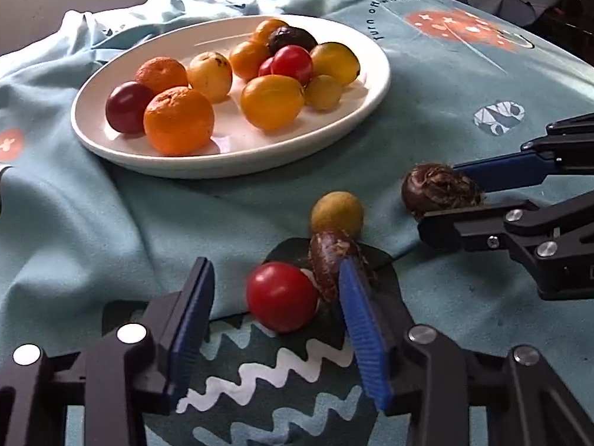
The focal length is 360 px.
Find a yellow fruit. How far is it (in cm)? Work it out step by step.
Location: (273, 101)
Endpoints: (240, 103), (304, 103)
Size in the image = 304 − 240 = 64 px
Actual size ≈ 4.1 cm
Depth = focal length × actual size / size in the image = 360 × 4.1 / 64 = 23.1 cm
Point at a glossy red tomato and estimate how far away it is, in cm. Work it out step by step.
Location: (279, 292)
Endpoints: (254, 269), (307, 322)
Size in the image = √((307 − 254)² + (322 − 269)²) = 75 px
Actual size ≈ 3.1 cm
Depth = focal length × actual size / size in the image = 360 × 3.1 / 75 = 14.9 cm
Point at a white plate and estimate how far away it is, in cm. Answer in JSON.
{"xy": [220, 157], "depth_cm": 18.1}
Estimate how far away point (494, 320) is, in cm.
13.6
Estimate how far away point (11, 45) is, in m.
0.815
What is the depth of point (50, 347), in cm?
13.5
